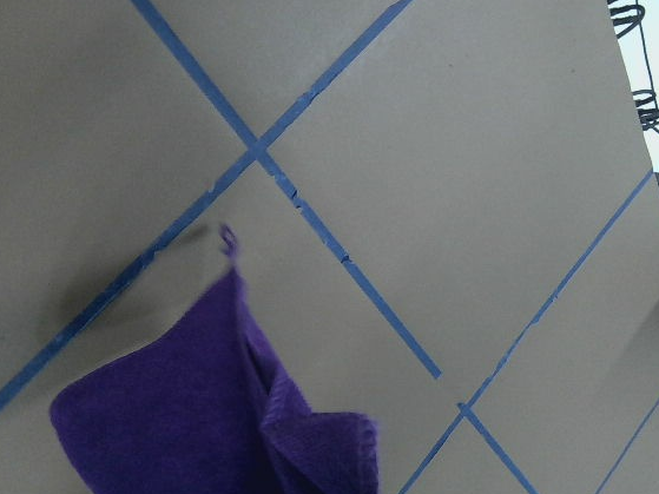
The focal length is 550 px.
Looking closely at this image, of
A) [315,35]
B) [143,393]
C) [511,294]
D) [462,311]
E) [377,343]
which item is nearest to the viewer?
[143,393]

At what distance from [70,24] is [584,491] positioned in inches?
35.58

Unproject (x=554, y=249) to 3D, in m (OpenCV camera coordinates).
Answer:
(0.263, 0.003, 0.640)

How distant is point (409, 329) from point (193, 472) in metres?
0.28

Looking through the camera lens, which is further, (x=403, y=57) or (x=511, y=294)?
(x=511, y=294)

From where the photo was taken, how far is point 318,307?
0.47 m

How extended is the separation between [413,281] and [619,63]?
1.177 ft

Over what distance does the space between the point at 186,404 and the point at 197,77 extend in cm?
21.2

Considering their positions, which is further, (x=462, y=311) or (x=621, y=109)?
(x=621, y=109)

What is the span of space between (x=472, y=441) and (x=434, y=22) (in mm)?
463

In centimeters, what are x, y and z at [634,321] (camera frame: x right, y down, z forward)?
(44.0, 10.7, 79.0)

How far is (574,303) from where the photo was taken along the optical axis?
0.69 m

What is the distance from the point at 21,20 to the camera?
0.31 metres

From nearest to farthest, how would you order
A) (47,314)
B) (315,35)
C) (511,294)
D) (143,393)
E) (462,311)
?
(143,393) → (47,314) → (315,35) → (462,311) → (511,294)

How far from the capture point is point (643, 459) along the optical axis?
0.93 meters

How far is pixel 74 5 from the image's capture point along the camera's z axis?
0.32m

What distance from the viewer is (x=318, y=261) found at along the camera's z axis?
0.46 meters

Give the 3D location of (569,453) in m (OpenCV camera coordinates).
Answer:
(0.342, 0.294, 0.783)

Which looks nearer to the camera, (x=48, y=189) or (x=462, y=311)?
(x=48, y=189)

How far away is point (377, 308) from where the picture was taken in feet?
1.68

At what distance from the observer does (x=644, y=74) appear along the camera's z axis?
2.388 ft

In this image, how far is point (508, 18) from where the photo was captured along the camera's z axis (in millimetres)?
509

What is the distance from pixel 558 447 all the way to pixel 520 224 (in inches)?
14.19
